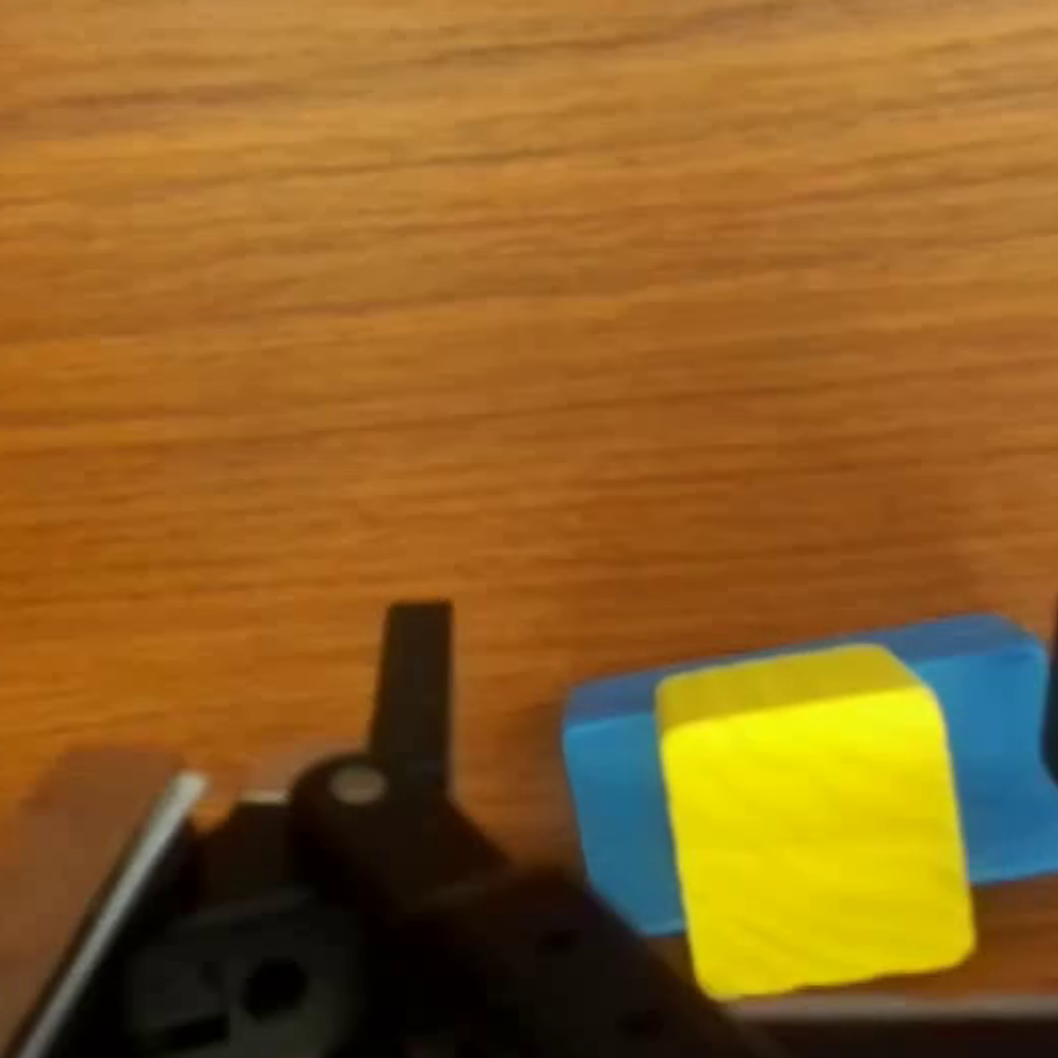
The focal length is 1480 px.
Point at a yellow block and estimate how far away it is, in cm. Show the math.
Pixel: (809, 789)
Edges: (674, 840), (954, 798)
Size in pixels = √((954 − 674)² + (840 − 798)²) = 283 px
Actual size ≈ 2.9 cm
Depth = focal length × actual size / size in pixels = 1480 × 2.9 / 283 = 15.2 cm
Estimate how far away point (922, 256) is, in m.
0.204
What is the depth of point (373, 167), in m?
0.209
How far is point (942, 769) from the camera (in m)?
0.153
